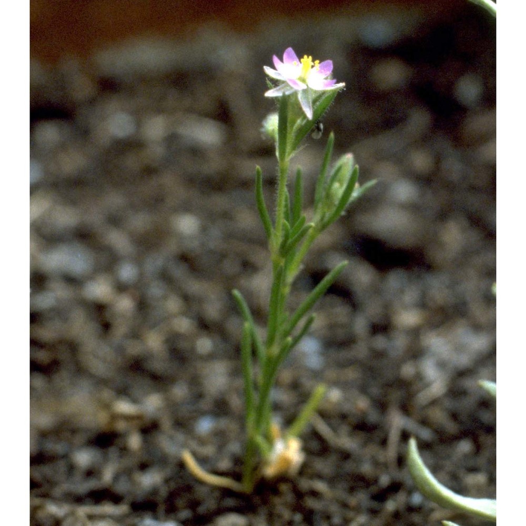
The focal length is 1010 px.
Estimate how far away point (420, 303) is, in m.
0.153
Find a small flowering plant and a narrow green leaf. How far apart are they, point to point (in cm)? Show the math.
Small flowering plant: at (286, 265), depth ≈ 10.7 cm
Narrow green leaf: at (248, 375), depth ≈ 11.3 cm
Offset in the image plane ≈ 1.3 cm
Depth offset = 11.3 − 10.7 = 0.6 cm
Straight-line distance = √(offset in the image plane² + depth offset²) = √(1.3² + 0.6²) = 1.4 cm
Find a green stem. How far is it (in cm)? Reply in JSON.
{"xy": [281, 203], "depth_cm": 10.1}
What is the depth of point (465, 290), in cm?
15.4
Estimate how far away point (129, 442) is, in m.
0.127
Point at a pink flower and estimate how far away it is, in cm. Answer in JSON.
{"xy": [301, 78], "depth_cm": 9.5}
